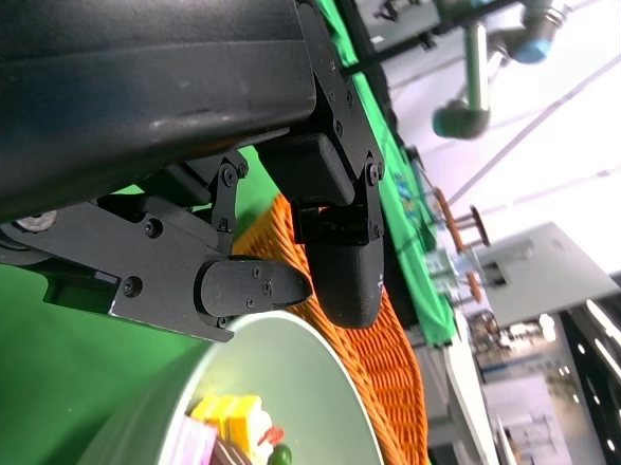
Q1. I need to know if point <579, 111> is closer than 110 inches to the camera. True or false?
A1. true

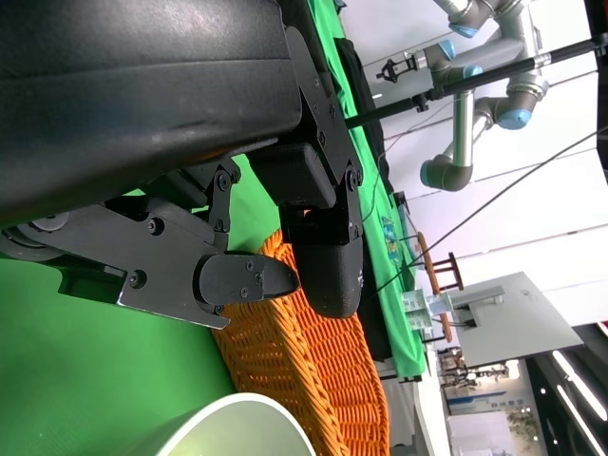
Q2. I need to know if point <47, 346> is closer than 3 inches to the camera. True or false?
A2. false

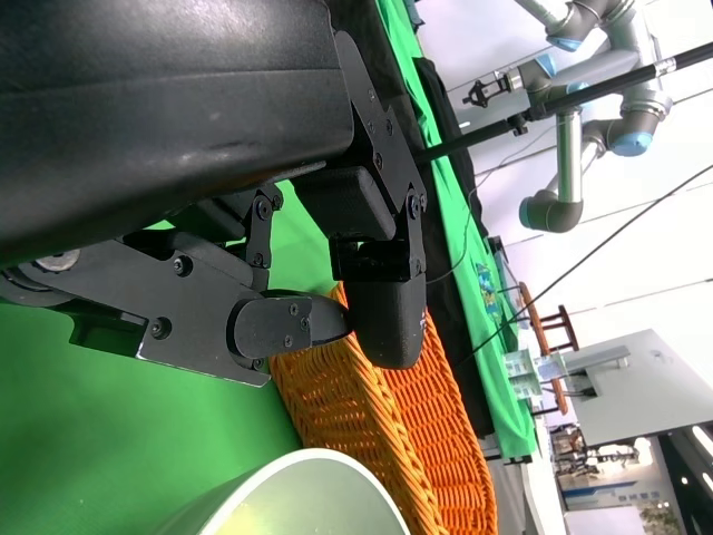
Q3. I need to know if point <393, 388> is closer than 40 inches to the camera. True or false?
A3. true

